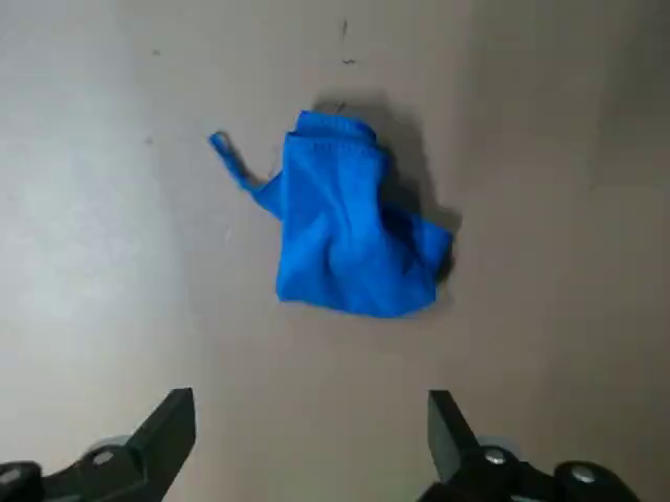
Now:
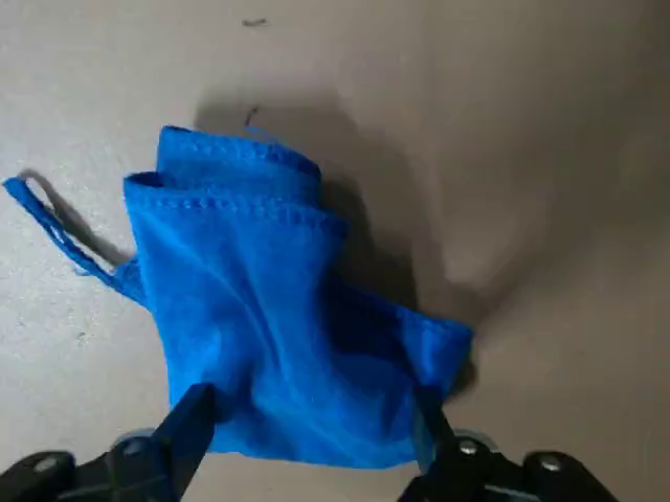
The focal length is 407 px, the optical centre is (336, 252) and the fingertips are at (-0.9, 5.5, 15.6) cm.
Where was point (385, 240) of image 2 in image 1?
[406, 182]
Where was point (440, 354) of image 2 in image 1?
[434, 244]
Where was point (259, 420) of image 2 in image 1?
[331, 278]
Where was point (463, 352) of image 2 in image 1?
[446, 246]
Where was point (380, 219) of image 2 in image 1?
[404, 170]
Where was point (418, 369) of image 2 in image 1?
[421, 256]
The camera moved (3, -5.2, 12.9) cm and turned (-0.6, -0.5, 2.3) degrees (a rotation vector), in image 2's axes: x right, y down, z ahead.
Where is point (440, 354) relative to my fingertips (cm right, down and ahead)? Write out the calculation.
Match in image 1: (434, 244)
Lens distortion: small
Corrected for the turn = (434, 244) rotated by (0.6, 0.5, -2.3) degrees = (437, 236)
Shift in y = 236 - 354 = -118 px
Pixels from centre = 236 - 252 = -16 px
Depth = (focal length * move down - pixels from centre * move ahead) / shift = (407 * (-5.2) - (-16) * 12.9) / (-118) = (-2116.4 - (-206.4)) / (-118) = -1910 / (-118) = 16.2 cm
Right of the camera = (x - centre x) * depth / focal length = (440 - 336) * 16.2 / 407 = 4.1 cm
Down from the camera = (y - centre y) * depth / focal length = (354 - 252) * 16.2 / 407 = 4.1 cm
Offset = (right, down, depth) - fingertips = (4.1, 4.1, 16.2) - (-0.9, 5.5, 15.6) = (5.0, -1.4, 0.6) cm
Between the fingers? no
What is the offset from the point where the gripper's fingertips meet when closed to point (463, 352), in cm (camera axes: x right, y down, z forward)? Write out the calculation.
Match in image 1: (446, 246)
Lens distortion: small
Corrected for the turn = (446, 246) rotated by (0.6, 0.5, -2.3) degrees = (449, 237)
Shift in y = 237 - 352 = -115 px
Pixels from centre = 237 - 252 = -15 px
Depth = (focal length * move down - pixels from centre * move ahead) / shift = (407 * (-5.2) - (-15) * 12.9) / (-115) = (-2116.4 - (-193.5)) / (-115) = -1922.9 / (-115) = 16.7 cm
Right of the camera = (x - centre x) * depth / focal length = (463 - 336) * 16.7 / 407 = 5.2 cm
Down from the camera = (y - centre y) * depth / focal length = (352 - 252) * 16.7 / 407 = 4.1 cm
Offset = (right, down, depth) - fingertips = (5.2, 4.1, 16.7) - (-0.9, 5.5, 15.6) = (6.1, -1.4, 1.1) cm
Between the fingers? no
